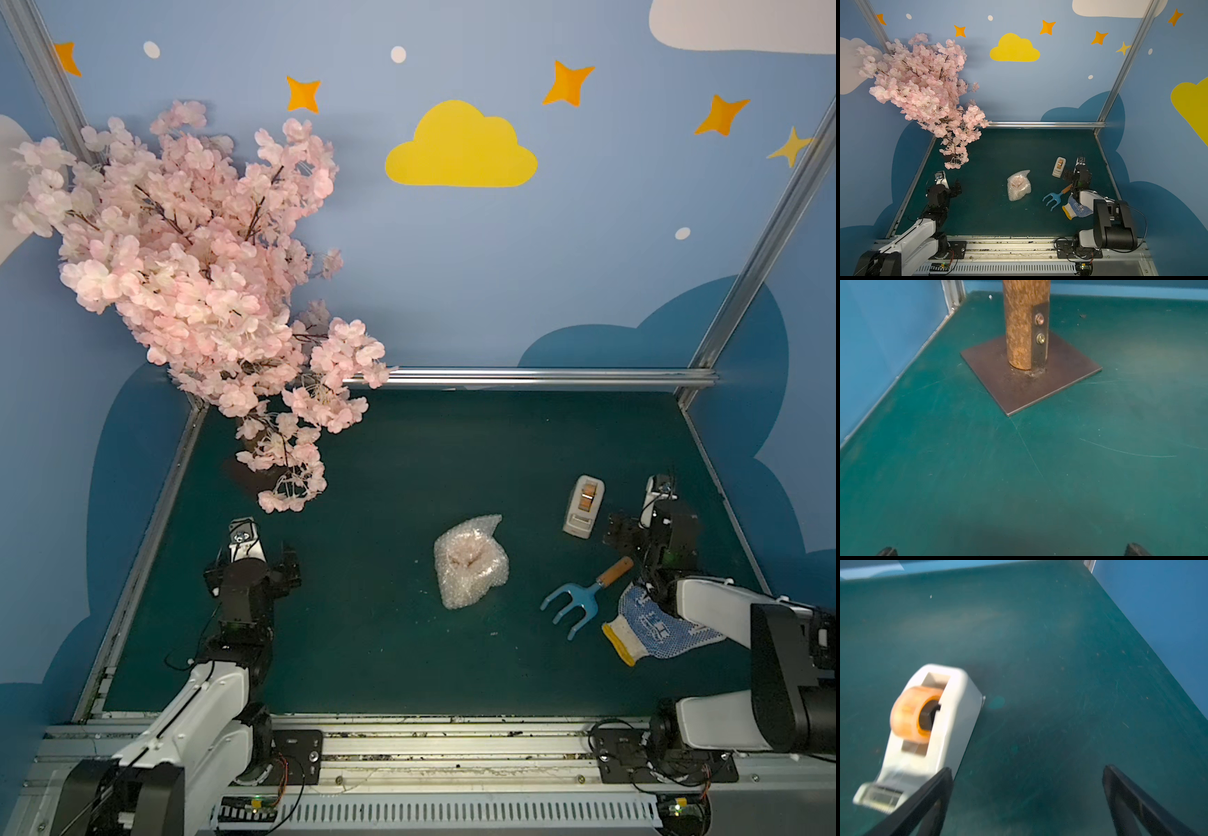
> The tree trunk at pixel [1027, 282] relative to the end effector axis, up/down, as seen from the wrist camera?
9.0 cm up.
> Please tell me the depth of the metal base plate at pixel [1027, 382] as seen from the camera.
About 29.6 cm.
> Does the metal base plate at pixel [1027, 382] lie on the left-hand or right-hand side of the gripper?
Right.
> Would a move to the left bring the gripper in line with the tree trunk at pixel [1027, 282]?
No.
